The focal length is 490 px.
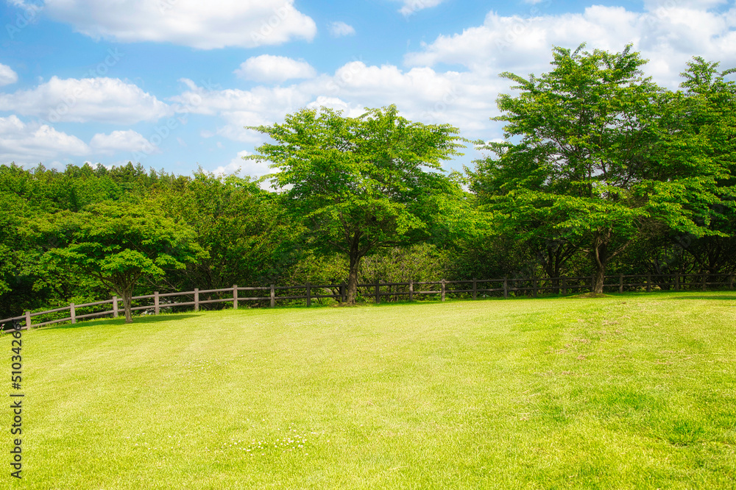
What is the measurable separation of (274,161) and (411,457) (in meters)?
19.9

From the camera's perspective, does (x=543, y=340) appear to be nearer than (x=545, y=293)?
Yes

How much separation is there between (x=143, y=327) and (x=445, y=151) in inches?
621

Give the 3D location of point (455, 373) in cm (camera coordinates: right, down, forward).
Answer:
(152, 221, 845)

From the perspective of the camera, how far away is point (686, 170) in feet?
83.0

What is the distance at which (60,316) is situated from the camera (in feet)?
110

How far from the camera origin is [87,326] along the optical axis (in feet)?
61.5

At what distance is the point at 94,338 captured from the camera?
1515 centimetres

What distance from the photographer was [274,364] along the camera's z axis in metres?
9.91

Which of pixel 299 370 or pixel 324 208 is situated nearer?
pixel 299 370

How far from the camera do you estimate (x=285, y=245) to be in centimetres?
2541

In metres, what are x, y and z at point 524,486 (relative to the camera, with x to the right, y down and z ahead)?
(1.44, 2.23, 4.52)

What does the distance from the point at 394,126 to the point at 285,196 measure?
6384mm

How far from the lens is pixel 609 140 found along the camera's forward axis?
24.9m

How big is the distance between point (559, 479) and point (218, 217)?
28.4 m

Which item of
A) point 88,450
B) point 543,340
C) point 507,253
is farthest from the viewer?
point 507,253

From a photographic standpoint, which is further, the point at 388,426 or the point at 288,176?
the point at 288,176

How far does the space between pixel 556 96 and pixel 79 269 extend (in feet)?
78.0

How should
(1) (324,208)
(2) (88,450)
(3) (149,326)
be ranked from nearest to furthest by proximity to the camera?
(2) (88,450) → (3) (149,326) → (1) (324,208)

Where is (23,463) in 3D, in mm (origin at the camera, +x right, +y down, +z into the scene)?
(-3827, 2427, 5453)

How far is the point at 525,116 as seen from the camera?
26.2 m

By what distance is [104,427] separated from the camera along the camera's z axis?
6.47 metres

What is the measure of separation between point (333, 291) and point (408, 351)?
1845 cm
